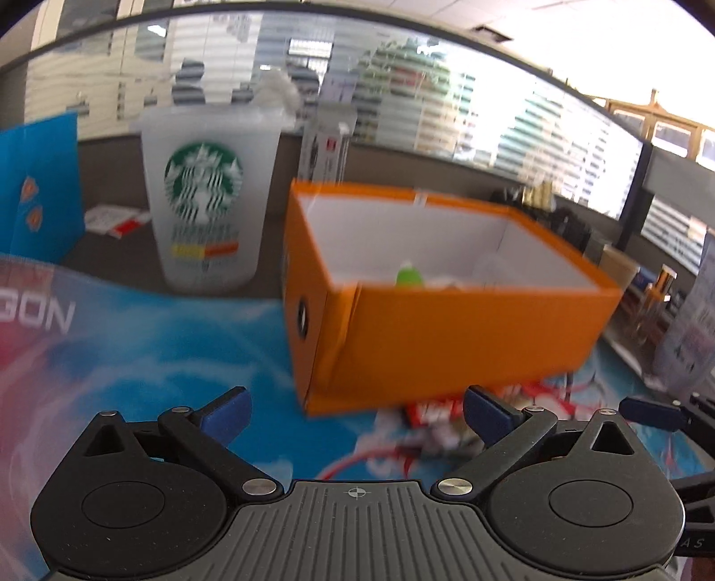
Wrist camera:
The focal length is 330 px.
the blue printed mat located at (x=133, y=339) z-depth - 0.234 m
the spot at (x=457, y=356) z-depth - 0.210 m
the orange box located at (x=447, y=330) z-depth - 0.193 m
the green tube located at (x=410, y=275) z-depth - 0.340 m
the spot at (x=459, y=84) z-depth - 0.425 m
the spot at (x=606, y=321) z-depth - 0.261 m
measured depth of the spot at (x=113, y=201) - 0.453 m
